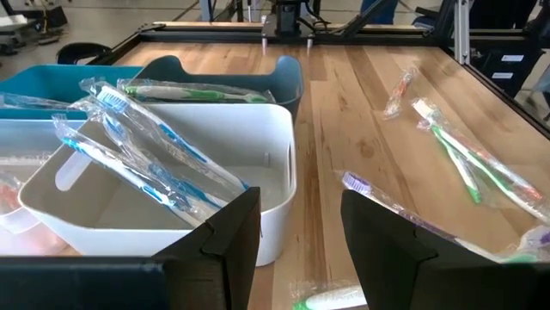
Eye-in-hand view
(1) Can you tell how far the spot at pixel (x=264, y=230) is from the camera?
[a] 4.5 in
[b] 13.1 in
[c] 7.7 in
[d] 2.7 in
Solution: c
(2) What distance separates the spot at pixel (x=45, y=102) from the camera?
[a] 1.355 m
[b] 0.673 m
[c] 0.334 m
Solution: c
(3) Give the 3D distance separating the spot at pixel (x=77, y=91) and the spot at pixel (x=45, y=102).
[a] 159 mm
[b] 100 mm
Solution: b
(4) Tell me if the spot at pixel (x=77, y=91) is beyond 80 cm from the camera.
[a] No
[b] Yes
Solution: a
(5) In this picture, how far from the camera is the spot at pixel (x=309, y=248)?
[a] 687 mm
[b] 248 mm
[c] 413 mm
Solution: b
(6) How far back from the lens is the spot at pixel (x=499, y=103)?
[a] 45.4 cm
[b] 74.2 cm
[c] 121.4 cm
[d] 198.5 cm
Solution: a
